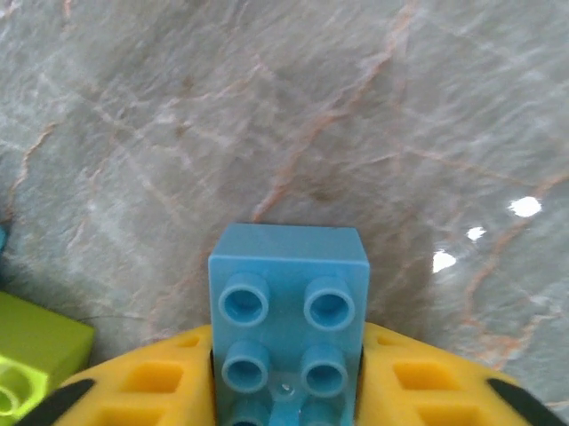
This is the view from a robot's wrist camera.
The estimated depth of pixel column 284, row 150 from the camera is 0.081 metres.
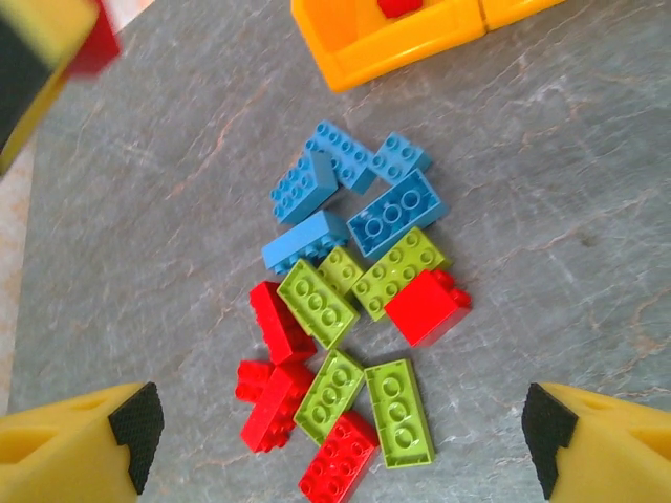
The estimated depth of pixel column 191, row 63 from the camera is 0.491 metres.
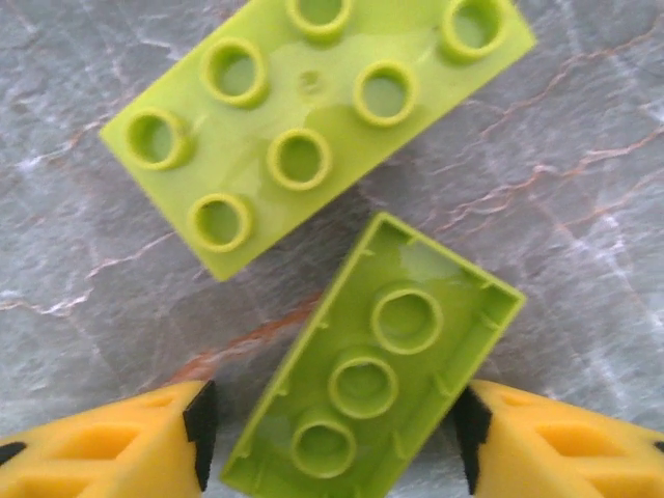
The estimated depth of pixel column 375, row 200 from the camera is 0.085 metres.
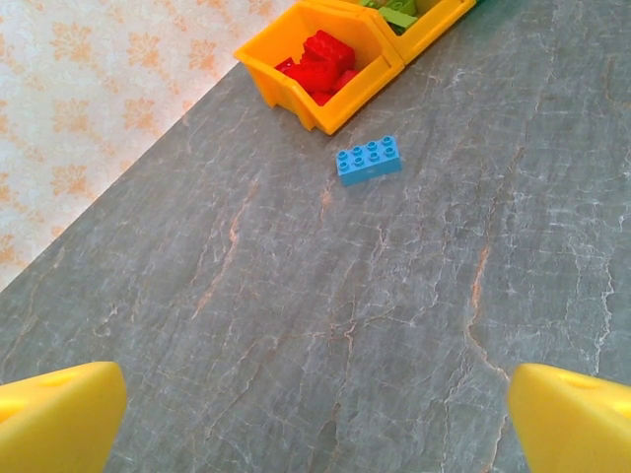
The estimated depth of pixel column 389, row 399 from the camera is 0.286 metres.
